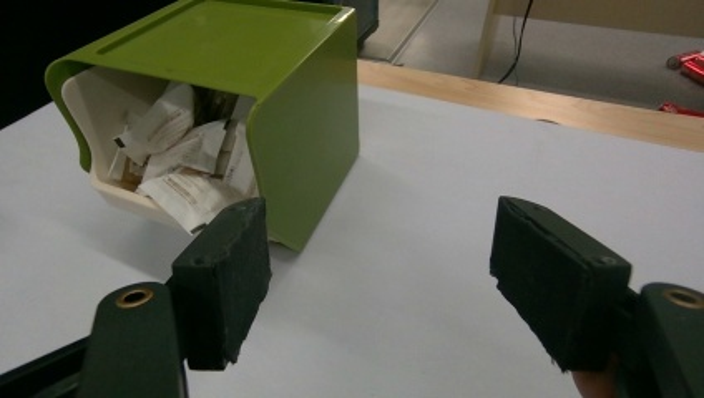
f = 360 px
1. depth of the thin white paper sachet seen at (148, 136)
22.6 cm.
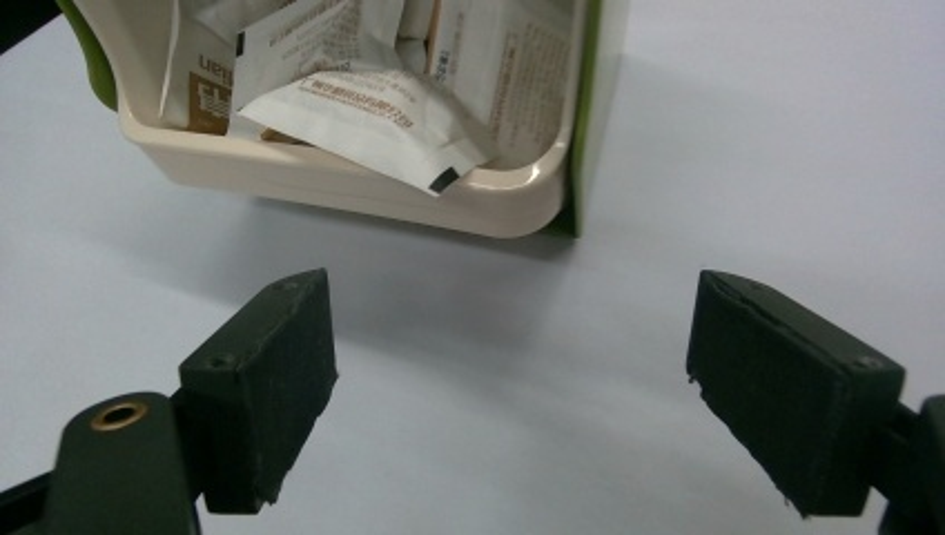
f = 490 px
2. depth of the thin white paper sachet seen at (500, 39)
12.2 cm.
